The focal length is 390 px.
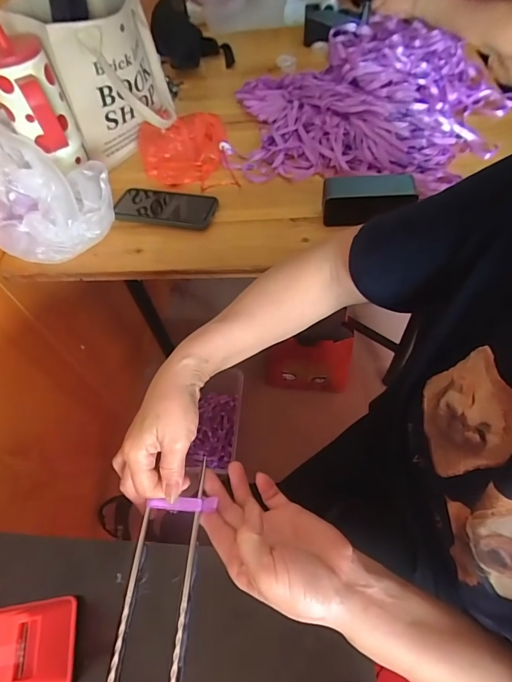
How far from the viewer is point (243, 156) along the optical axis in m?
0.71

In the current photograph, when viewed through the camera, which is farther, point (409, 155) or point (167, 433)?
point (409, 155)

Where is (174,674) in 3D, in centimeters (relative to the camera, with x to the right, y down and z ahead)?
(-6.3, 25.6, 29.6)

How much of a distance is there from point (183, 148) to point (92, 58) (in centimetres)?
18.7

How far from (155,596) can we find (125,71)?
0.73 m

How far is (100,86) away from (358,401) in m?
1.08

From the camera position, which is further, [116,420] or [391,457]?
[116,420]

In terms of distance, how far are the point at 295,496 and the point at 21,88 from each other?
2.113 ft

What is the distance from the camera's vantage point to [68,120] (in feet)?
1.96

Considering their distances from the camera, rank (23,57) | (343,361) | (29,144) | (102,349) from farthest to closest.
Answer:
(343,361) > (102,349) > (29,144) > (23,57)

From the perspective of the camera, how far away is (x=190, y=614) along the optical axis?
32.1cm

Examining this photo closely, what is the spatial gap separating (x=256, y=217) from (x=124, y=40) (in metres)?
0.34

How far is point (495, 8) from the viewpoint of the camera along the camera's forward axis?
0.86m

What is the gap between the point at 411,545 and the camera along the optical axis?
1.492 feet

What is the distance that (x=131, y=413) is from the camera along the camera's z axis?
1.03 m

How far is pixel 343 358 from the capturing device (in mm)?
1125

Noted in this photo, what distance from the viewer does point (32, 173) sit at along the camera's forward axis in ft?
1.86

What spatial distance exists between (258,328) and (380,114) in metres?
0.52

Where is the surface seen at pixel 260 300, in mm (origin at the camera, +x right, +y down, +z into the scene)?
(5, -41, 386)

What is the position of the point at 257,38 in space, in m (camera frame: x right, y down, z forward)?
(0.005, -0.789, 1.007)

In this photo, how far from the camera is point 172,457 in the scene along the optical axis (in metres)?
0.35

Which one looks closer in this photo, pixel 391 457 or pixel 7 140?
pixel 391 457

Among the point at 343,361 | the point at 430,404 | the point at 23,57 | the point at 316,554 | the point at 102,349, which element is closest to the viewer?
the point at 316,554
